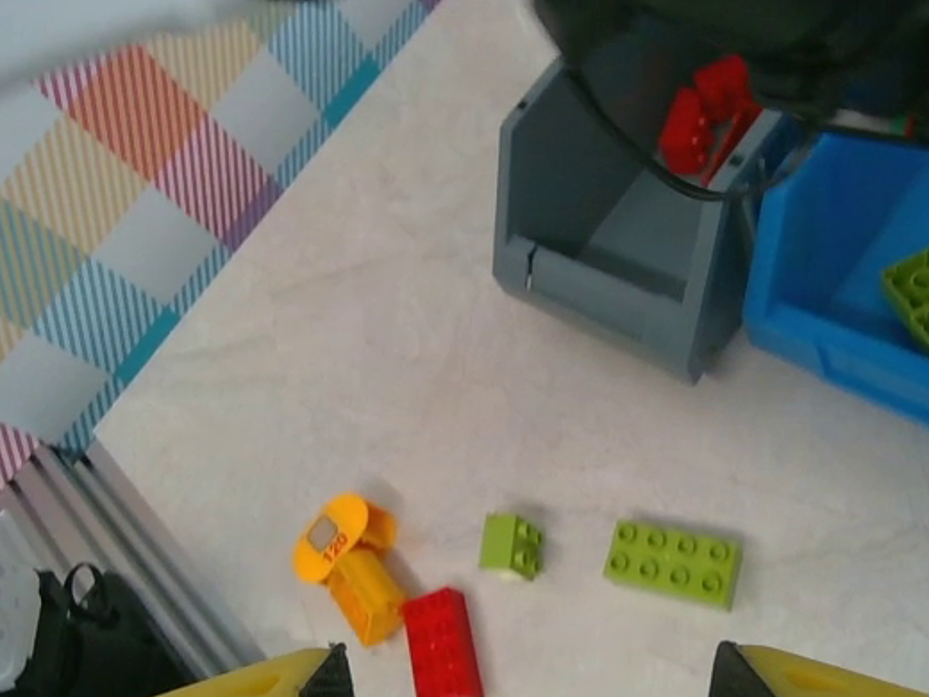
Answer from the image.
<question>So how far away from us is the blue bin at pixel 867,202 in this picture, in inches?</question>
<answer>Around 14.6 inches.</answer>
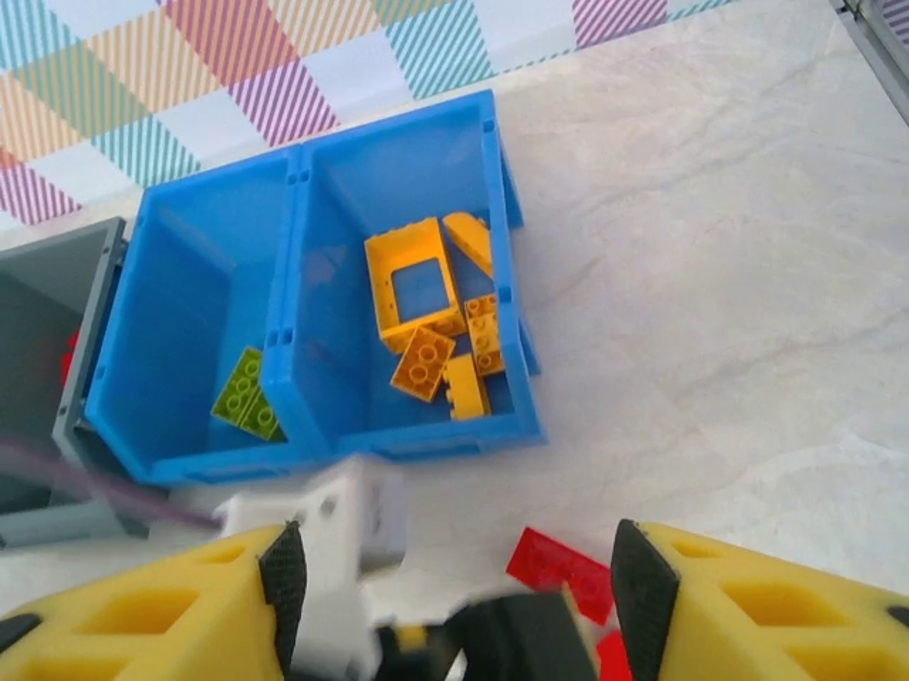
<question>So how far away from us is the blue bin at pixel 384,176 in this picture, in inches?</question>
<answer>Around 17.7 inches.</answer>
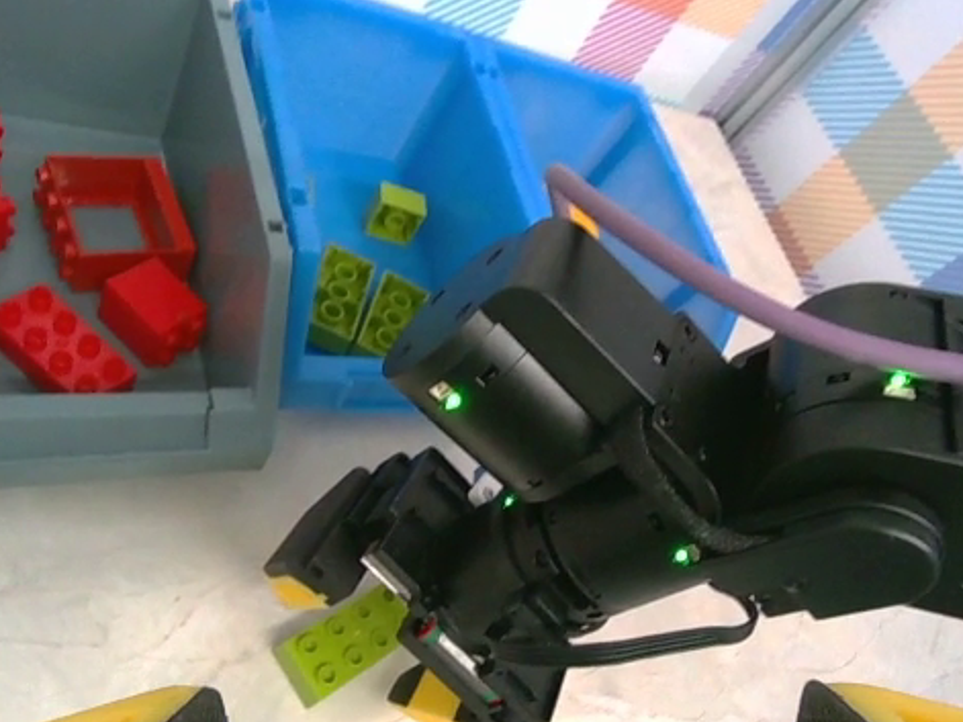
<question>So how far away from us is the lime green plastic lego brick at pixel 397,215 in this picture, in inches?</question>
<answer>Around 20.9 inches.</answer>
